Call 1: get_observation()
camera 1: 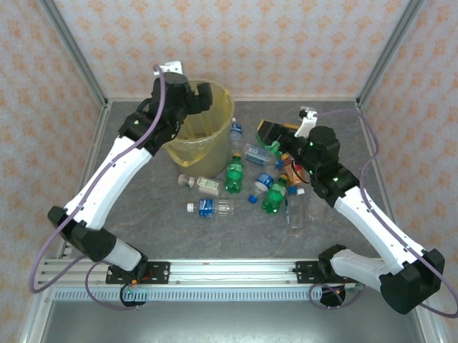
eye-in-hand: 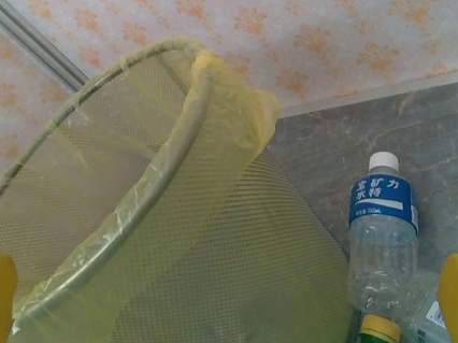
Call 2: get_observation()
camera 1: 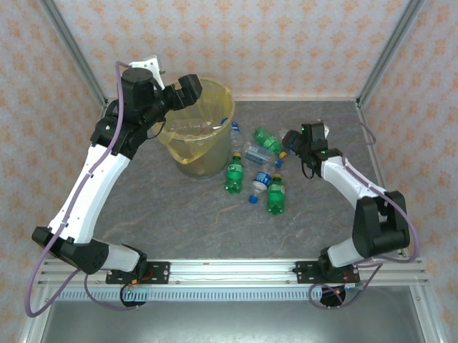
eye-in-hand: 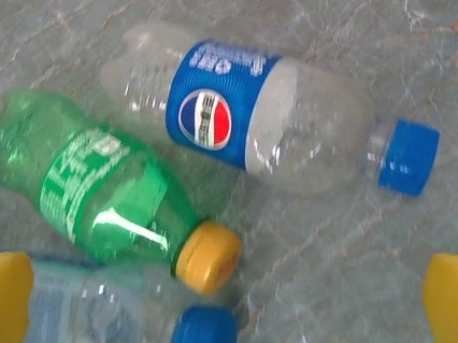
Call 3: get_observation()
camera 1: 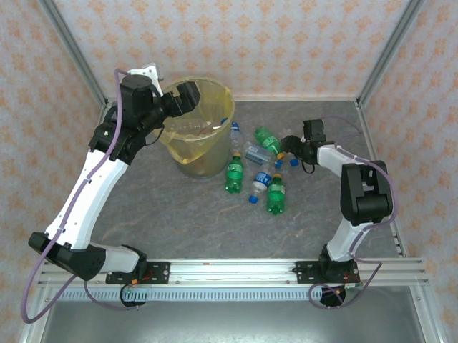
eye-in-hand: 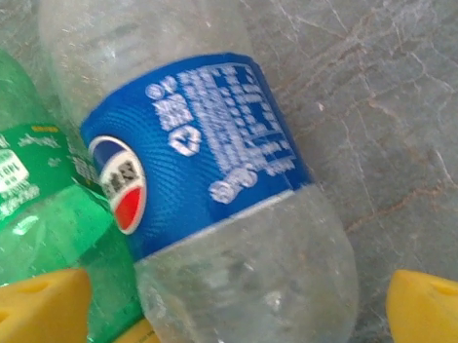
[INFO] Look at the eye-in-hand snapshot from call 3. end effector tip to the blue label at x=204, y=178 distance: 3.0 centimetres
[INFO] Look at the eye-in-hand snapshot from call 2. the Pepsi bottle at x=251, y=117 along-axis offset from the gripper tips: 8.8 centimetres
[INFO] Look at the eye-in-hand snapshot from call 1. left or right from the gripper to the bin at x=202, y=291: left
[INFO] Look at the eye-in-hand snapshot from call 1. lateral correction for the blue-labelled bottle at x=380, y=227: 14.2 centimetres right
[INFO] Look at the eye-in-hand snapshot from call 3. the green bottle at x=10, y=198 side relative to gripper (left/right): left
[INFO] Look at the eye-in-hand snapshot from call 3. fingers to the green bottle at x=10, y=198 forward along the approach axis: 2.4 centimetres
